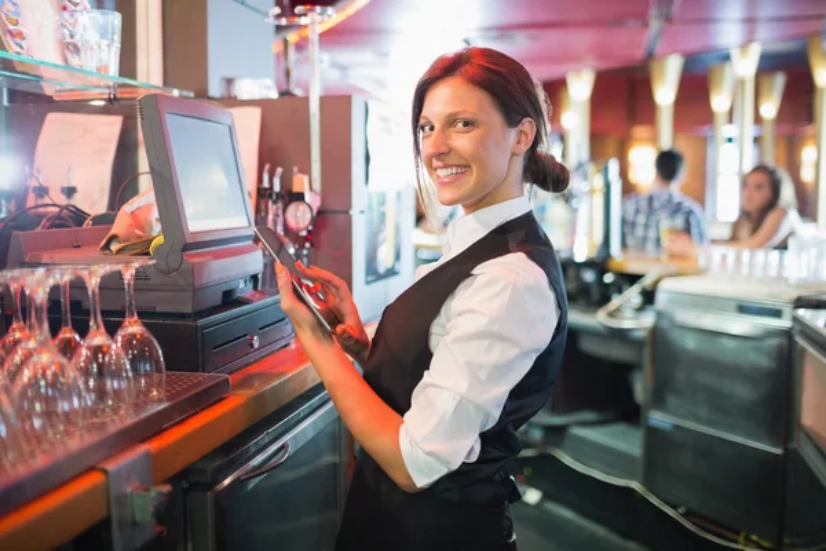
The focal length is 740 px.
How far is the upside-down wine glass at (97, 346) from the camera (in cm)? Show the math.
Opposite edges: (83, 269), (112, 416)
Actual size ≈ 24.3 cm
Apparent size = √((112 - 83)² + (416 - 269)²) = 150 px
Distance from the camera = focal length × actual size / apparent size = 740 × 24.3 / 150 = 119.9 cm
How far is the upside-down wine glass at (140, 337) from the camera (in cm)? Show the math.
Opposite edges: (123, 269), (162, 399)
Actual size ≈ 23.5 cm
Apparent size = √((162 - 123)² + (399 - 269)²) = 136 px
Distance from the camera = focal length × actual size / apparent size = 740 × 23.5 / 136 = 127.9 cm
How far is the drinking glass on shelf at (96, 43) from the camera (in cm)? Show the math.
Opposite edges: (99, 9), (99, 72)
Actual size ≈ 15.3 cm
Apparent size = 72 - 9 = 63 px
Distance from the camera = focal length × actual size / apparent size = 740 × 15.3 / 63 = 179.7 cm
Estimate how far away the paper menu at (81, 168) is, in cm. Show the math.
Opposite edges: (107, 114), (91, 214)
Actual size ≈ 30.2 cm
Apparent size = √((107 - 91)² + (214 - 114)²) = 101 px
Distance from the camera = focal length × actual size / apparent size = 740 × 30.2 / 101 = 221.3 cm
